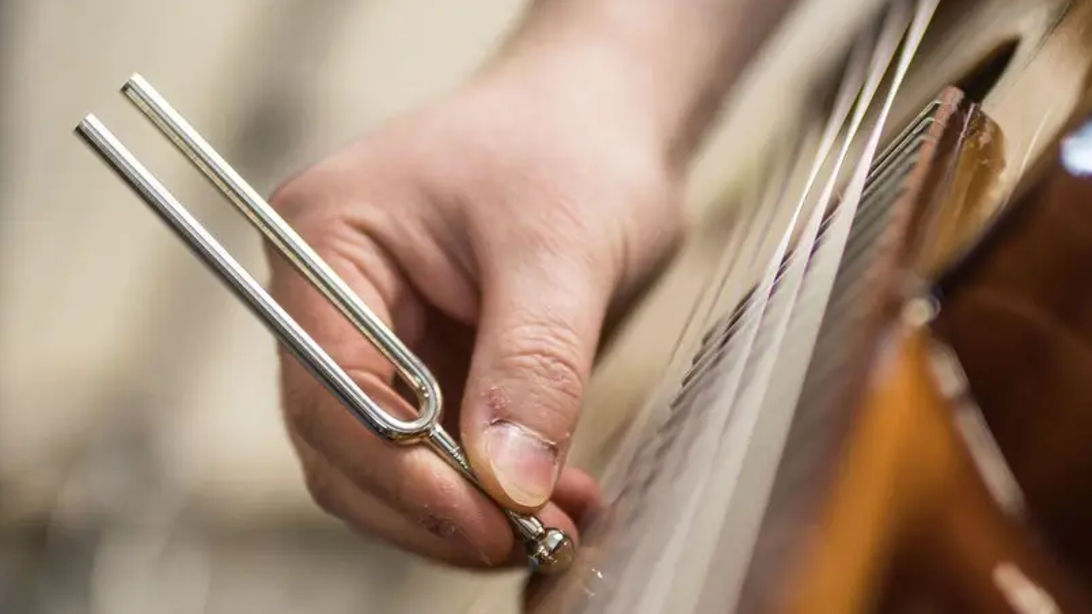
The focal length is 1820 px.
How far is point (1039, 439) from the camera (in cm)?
25.8
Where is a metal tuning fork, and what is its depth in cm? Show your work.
Pixel: (322, 280)
Edges: (93, 116), (561, 568)
Size in pixels = √((561 − 93)² + (568 − 116)²) = 651 px
Real size ≈ 11.5 cm
Depth = focal length × real size / size in pixels = 1820 × 11.5 / 651 = 32.2 cm
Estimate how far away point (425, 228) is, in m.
0.388
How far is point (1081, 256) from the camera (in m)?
0.263
